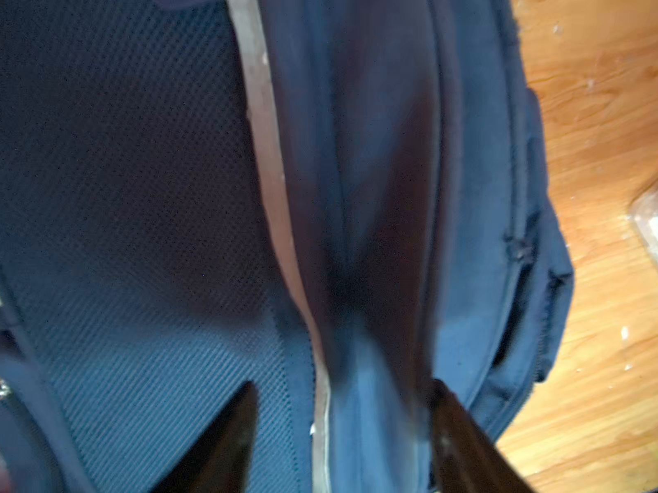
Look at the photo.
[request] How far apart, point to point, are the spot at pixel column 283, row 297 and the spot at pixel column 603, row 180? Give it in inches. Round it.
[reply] About 10 inches
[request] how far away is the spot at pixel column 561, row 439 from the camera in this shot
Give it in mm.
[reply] About 253 millimetres
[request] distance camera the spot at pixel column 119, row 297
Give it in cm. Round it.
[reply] About 11 centimetres
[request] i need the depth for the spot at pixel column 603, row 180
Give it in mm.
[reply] About 198 millimetres
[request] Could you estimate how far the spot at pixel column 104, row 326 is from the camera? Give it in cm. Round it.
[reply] About 11 centimetres
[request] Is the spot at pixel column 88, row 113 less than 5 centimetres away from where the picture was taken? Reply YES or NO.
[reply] NO
